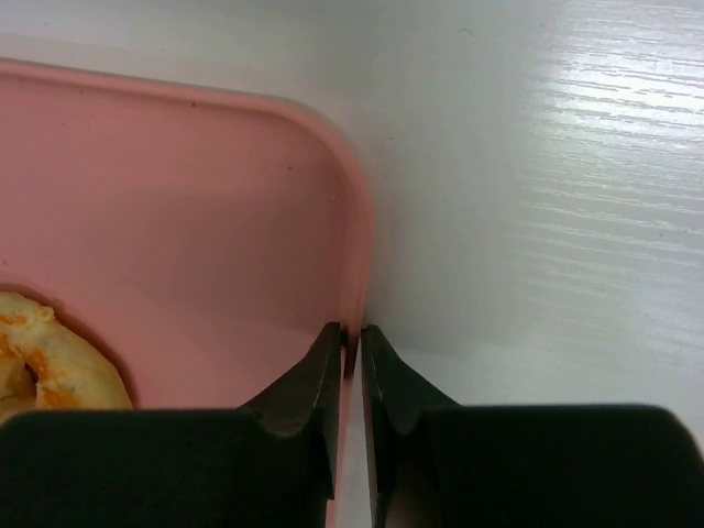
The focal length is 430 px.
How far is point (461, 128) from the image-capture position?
0.393 ft

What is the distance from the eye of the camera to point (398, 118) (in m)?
0.123

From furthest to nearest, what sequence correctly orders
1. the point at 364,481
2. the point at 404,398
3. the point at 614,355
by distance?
the point at 364,481
the point at 614,355
the point at 404,398

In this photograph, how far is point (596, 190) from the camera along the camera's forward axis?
0.117 m

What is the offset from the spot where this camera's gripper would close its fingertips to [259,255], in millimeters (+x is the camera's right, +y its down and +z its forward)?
(-32, -26, 2)

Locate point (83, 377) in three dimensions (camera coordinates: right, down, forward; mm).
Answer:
(-113, 44, 175)

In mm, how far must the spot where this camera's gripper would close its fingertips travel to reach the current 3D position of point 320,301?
15

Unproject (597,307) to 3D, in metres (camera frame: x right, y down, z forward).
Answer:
(0.072, 0.011, 0.130)

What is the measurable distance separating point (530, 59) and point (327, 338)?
0.093 meters

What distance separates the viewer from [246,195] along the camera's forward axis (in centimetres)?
14.3

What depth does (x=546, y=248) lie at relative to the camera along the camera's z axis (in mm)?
127

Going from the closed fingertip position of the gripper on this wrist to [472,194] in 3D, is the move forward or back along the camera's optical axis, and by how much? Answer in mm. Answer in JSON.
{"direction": "back", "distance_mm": 23}

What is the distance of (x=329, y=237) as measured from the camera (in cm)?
14.1

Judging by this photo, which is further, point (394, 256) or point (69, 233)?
point (69, 233)

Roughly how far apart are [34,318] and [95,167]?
0.075m

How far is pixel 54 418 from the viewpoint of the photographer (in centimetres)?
3.4

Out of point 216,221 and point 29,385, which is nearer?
point 216,221

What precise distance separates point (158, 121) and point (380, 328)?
100 millimetres

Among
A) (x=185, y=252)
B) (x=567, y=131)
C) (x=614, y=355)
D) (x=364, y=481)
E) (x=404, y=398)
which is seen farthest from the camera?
(x=364, y=481)

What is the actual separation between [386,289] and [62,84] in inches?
5.10

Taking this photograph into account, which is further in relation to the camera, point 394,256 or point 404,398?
point 394,256

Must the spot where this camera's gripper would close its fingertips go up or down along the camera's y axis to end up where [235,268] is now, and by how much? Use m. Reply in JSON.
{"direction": "up", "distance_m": 0.022}

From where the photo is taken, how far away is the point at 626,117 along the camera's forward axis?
10.9cm

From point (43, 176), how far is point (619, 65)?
192mm

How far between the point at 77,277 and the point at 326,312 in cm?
10.8

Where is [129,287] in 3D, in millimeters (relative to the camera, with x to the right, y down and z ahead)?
(-92, 7, 172)

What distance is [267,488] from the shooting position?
51 millimetres
